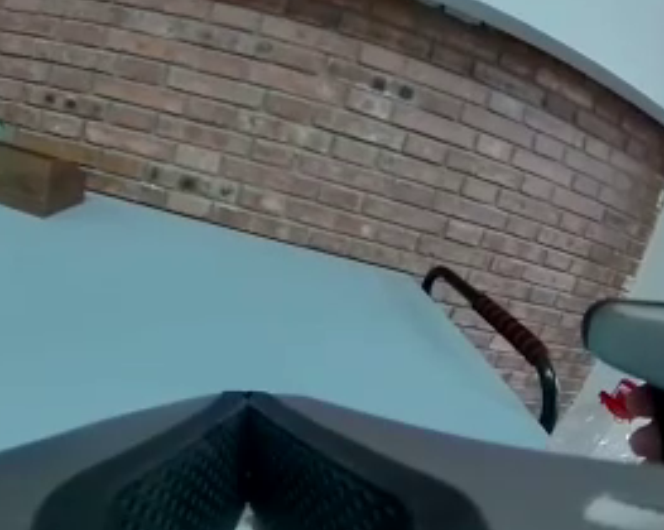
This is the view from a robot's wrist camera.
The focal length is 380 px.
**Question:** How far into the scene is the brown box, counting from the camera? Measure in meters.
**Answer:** Maybe 0.530 meters.

